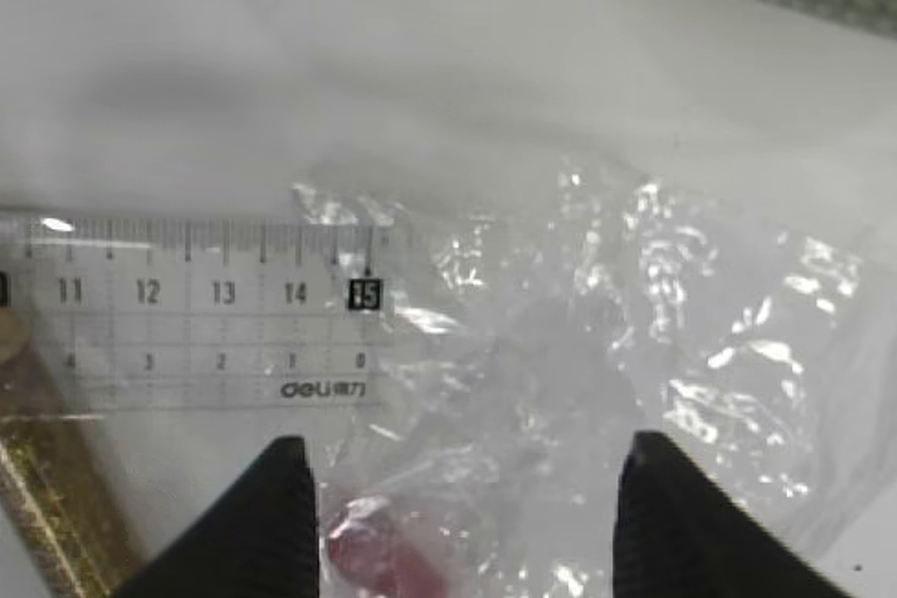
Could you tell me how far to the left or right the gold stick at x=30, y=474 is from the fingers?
Left by 2.5 inches.
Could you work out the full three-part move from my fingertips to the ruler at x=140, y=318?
Left by 1.8 inches, up by 0.6 inches, forward by 0.5 inches.
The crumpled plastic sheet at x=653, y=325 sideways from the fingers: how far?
Right by 1.5 inches.
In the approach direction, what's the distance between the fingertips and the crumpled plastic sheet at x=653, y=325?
2.3 inches.
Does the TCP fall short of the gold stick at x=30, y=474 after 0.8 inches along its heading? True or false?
False.
